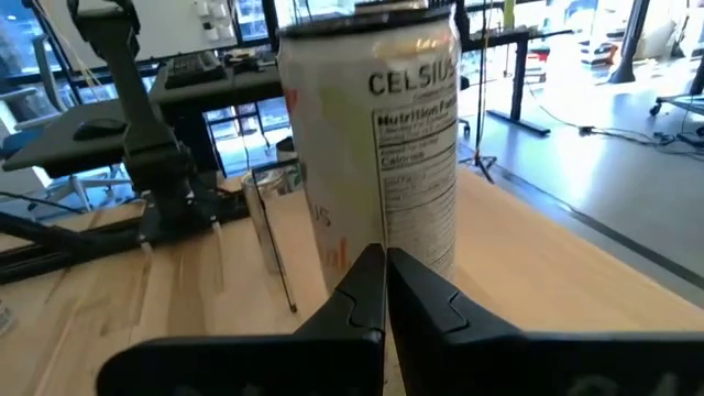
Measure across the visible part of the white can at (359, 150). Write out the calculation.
Actual span: about 4.9 cm
Opposite edges: (299, 157), (456, 140)
Apparent span = sqrt((456 - 299)^2 + (157 - 140)^2) = 158 px
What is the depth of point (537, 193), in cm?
217.4
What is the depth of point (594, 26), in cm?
377.7
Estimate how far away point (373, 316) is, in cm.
6.4
